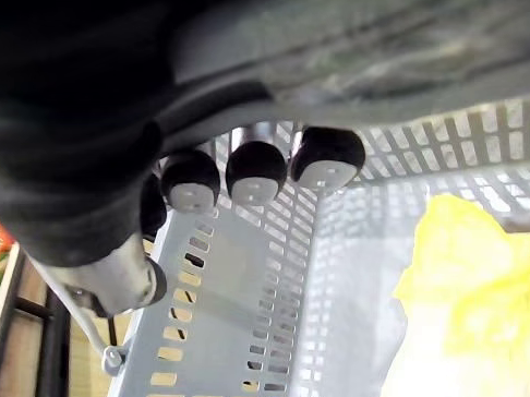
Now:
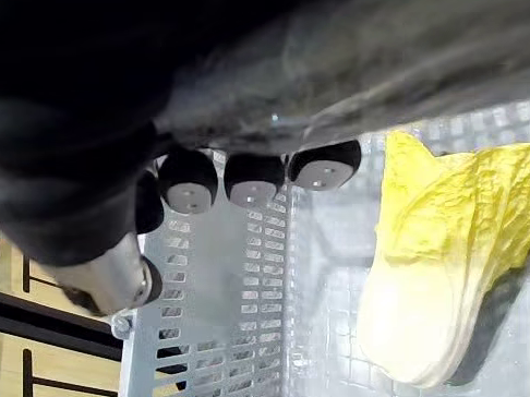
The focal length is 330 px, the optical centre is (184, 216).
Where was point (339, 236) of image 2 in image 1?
hidden
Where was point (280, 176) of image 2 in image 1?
on the gripper
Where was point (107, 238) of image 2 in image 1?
on the gripper
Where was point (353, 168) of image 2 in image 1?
on the gripper
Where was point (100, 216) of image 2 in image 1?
on the gripper
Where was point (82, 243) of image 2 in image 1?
on the gripper
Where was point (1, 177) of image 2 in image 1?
on the gripper
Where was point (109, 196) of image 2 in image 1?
on the gripper
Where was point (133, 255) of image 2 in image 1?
on the gripper
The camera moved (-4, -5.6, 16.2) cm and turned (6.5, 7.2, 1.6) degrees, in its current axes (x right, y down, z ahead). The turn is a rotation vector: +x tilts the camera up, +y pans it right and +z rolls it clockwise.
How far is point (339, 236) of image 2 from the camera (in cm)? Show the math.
Match in image 1: hidden, so can't triangulate
Depth by eye ≈ 30.5 cm
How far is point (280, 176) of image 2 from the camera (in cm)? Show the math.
Match in image 1: it moves with the camera, so can't triangulate
Depth by eye ≈ 10.5 cm
